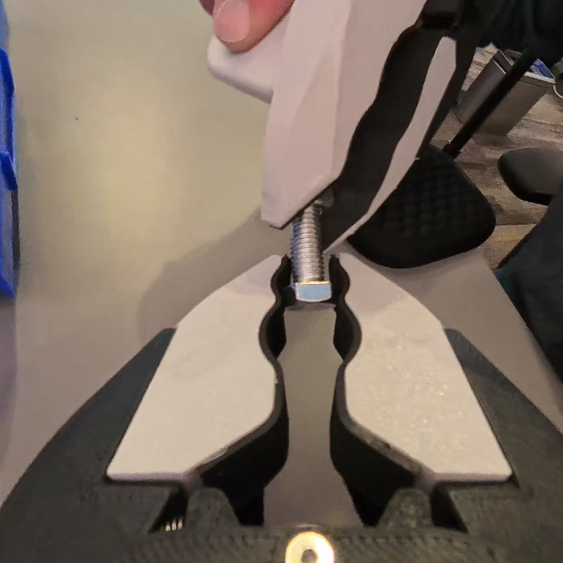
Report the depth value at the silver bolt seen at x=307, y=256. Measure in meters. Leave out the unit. 0.11
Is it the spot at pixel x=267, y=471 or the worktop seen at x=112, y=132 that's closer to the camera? spot at pixel x=267, y=471
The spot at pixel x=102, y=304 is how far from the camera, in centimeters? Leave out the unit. 21
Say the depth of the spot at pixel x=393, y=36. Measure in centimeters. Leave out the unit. 10
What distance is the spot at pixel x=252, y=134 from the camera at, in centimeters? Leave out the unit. 33
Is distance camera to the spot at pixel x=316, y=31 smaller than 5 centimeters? no
